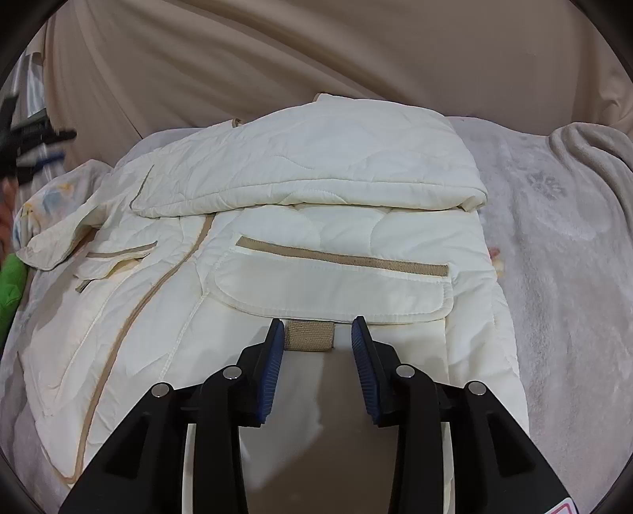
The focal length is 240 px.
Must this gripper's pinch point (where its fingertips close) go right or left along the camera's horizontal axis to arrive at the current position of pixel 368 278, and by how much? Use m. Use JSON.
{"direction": "right", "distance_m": 0.030}

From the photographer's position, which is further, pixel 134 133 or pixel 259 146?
pixel 134 133

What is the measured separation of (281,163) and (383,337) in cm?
17.8

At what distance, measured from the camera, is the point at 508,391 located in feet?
0.251

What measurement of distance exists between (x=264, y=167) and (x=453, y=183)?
174 mm

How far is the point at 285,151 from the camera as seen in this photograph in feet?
0.731

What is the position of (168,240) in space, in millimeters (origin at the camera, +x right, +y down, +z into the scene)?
(-156, -26, 221)

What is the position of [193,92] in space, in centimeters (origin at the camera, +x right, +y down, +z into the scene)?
(-24.9, -34.8, 35.1)

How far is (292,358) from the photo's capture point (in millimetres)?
120

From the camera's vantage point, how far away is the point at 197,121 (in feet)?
1.368

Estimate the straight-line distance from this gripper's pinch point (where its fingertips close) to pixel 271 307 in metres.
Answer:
0.032

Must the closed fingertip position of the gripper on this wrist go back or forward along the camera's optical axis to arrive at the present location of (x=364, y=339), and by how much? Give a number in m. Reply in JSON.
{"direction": "back", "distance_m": 0.031}

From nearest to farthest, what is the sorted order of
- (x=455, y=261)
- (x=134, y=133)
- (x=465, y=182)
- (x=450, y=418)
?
(x=450, y=418)
(x=455, y=261)
(x=465, y=182)
(x=134, y=133)

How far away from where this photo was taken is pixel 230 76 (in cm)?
31.9

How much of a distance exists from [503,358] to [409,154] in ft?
0.623

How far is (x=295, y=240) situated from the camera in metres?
0.185

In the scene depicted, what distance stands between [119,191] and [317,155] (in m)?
0.400

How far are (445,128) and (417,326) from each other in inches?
9.54

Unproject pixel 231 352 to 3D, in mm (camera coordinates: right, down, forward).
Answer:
(-47, 47, 122)

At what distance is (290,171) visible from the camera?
208mm

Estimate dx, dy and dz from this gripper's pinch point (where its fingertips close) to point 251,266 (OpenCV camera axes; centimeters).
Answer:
(-4.9, -3.6, 4.4)

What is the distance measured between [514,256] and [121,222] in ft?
1.523

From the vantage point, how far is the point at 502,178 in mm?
212

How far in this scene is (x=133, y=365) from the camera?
4.56 inches

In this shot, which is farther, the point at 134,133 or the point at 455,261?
the point at 134,133

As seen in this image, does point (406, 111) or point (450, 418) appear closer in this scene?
point (450, 418)

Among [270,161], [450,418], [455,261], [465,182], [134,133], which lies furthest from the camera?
[134,133]
